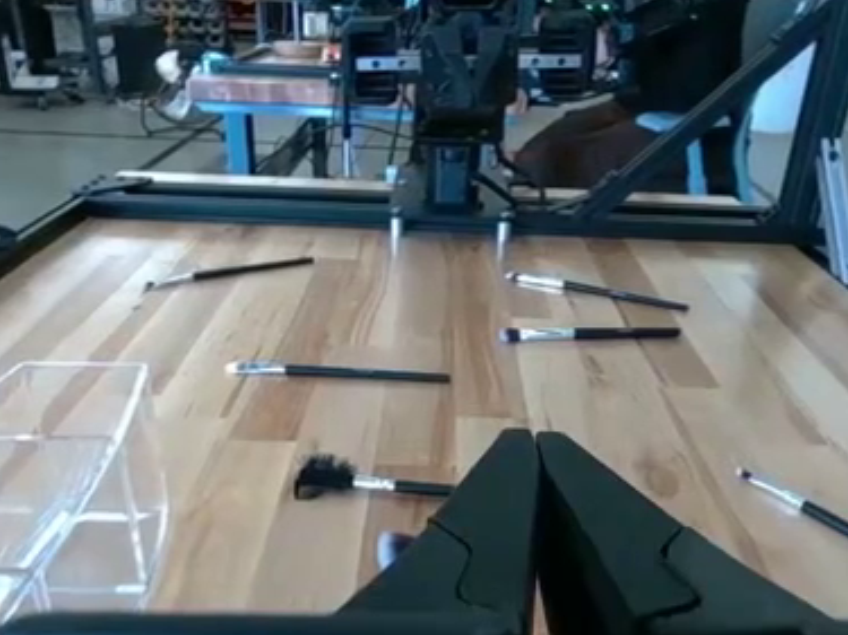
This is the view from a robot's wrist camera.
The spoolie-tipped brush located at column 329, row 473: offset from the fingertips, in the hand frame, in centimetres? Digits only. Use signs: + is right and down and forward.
[-8.7, 13.4, 23.2]
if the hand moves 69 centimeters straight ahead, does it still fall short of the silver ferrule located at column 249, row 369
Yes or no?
No
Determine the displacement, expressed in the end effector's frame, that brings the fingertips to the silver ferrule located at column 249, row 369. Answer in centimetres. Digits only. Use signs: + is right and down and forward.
[-15.9, 12.2, 34.3]
